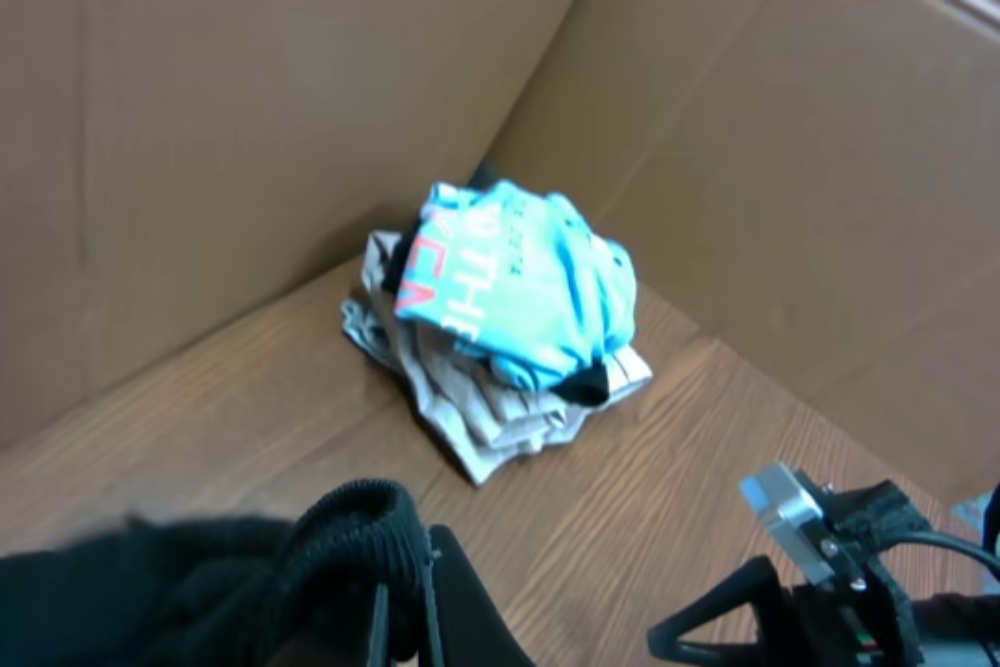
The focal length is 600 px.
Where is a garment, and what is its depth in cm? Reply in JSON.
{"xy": [515, 280], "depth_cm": 53.7}
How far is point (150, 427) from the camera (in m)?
0.525
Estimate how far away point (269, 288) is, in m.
0.649
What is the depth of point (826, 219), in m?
0.734
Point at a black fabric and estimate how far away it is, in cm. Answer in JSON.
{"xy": [182, 593], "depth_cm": 42.1}
